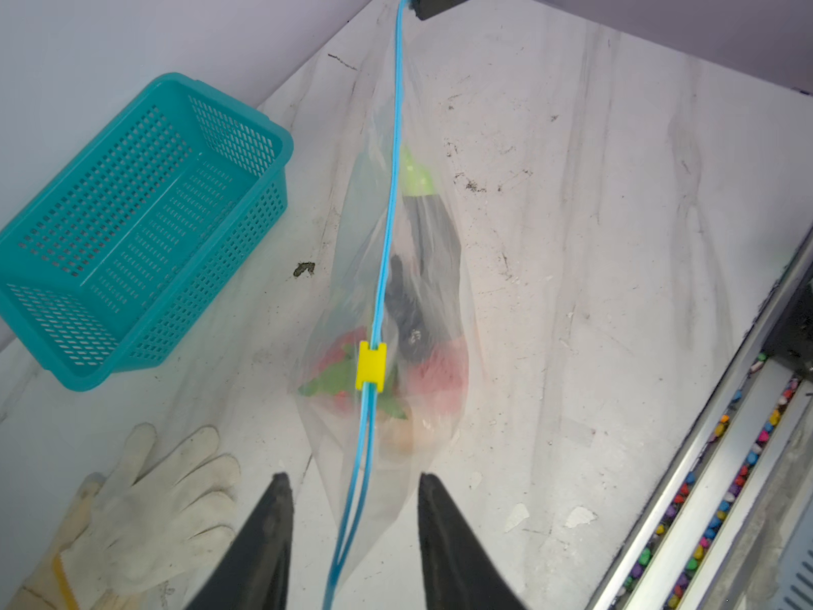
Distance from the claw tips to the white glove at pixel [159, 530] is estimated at 39 cm.
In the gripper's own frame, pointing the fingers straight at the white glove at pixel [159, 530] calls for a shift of 21 cm left and 29 cm down.
